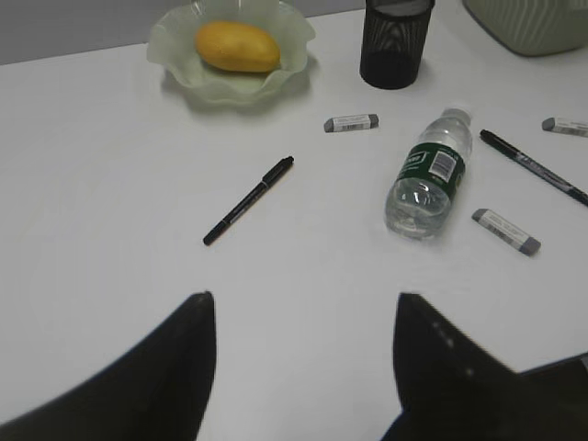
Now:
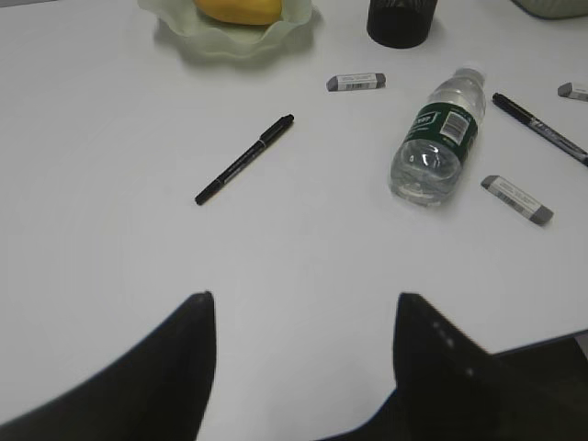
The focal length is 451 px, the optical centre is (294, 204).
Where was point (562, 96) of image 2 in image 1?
[546, 130]
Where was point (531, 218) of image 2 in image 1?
[520, 248]
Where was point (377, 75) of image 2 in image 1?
[370, 116]
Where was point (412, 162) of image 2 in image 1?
[404, 199]
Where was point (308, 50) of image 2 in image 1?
[305, 92]
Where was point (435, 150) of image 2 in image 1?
[426, 188]
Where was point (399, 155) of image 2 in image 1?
[392, 193]
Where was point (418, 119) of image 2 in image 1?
[409, 159]
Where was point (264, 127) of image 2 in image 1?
[266, 169]
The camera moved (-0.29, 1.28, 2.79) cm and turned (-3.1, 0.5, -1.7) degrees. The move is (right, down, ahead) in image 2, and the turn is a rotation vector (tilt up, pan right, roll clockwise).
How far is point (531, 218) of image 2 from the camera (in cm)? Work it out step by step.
In image 1: (520, 248)
Lens distortion: small
With the camera's turn undone = (520, 248) rotated by (3.1, -0.5, 1.7) degrees = (513, 230)
Parallax in x = 513 - 531 = -18 px
Pixels from centre = 513 - 294 = 219 px
Depth = (focal length * move right - pixels from centre * move ahead) / parallax = (451 * (-0.29) - 219 * 2.79) / (-18) = (-130.79 - 611.01) / (-18) = -741.8 / (-18) = 41.2 cm
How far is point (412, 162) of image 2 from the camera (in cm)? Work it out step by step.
In image 1: (404, 199)
Lens distortion: small
With the camera's turn undone = (404, 199) rotated by (3.1, -0.5, 1.7) degrees = (401, 178)
Parallax in y = 178 - 162 = 16 px
Pixels from centre = 178 - 204 = -26 px
Depth = (focal length * move down - pixels from centre * move ahead) / parallax = (451 * 1.28 - (-26) * 2.79) / 16 = (577.28 - (-72.54)) / 16 = 649.82 / 16 = 40.6 cm
